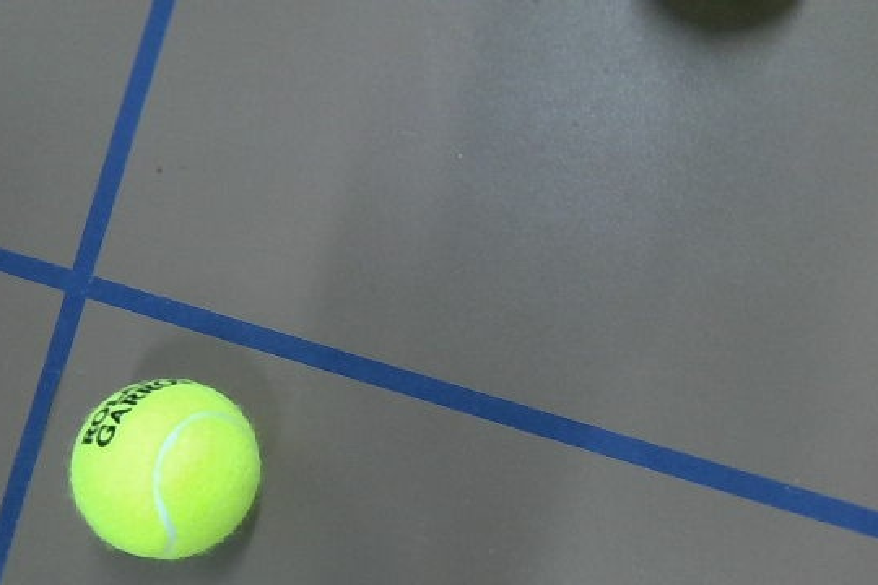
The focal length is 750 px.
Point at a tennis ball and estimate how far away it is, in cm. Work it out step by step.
Pixel: (165, 463)
Edge pixels: (70, 468), (259, 468)
Apparent size = 259 - 70 = 189 px
Real size ≈ 6.7 cm
Distance from the camera = focal length × real size / apparent size = 750 × 6.7 / 189 = 26.6 cm
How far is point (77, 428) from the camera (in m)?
0.332
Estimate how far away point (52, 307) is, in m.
0.334
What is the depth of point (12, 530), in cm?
33.5
